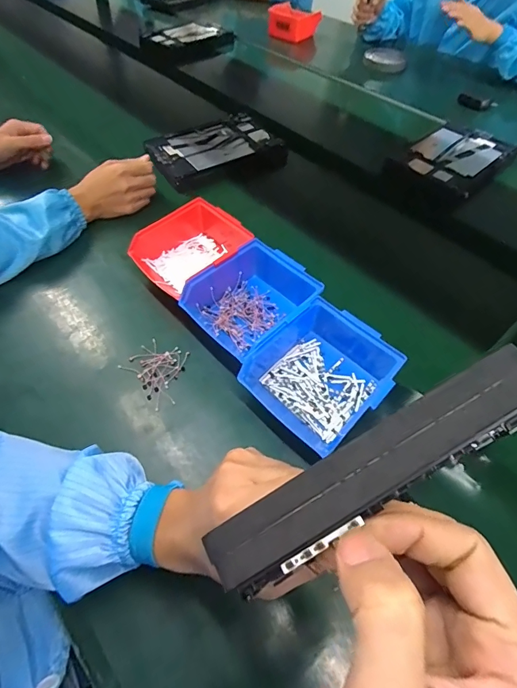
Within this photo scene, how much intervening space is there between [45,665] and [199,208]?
53.1 centimetres

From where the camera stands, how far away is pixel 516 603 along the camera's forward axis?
15.7 cm

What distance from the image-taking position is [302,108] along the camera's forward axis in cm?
126.6

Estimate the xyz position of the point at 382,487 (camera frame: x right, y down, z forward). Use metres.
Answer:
(0.047, 0.053, 0.161)

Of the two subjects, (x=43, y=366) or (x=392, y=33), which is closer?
(x=43, y=366)

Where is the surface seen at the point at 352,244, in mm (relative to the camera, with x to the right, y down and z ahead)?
(215, -235, 901)

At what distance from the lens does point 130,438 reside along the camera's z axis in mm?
430

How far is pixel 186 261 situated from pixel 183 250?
3.3 cm

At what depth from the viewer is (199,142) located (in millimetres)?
730

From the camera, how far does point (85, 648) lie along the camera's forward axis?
33.1 centimetres

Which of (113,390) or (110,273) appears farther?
(110,273)

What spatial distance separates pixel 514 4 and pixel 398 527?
1.326 meters

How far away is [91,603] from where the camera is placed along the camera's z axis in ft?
1.139

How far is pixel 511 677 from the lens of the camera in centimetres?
14.7

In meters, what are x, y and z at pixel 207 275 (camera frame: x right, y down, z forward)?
(-0.065, -0.089, 0.488)

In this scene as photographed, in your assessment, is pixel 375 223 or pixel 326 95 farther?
pixel 326 95

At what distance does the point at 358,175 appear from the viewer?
79.9 cm

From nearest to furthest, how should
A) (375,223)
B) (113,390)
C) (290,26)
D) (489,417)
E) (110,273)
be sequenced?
(489,417) < (113,390) < (110,273) < (375,223) < (290,26)

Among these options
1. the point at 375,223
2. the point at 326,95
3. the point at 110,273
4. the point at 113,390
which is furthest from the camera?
the point at 326,95

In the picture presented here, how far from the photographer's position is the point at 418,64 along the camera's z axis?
111.8cm

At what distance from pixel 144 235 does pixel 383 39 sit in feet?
3.652

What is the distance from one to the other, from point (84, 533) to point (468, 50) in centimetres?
144.0

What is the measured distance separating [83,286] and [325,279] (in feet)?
1.169
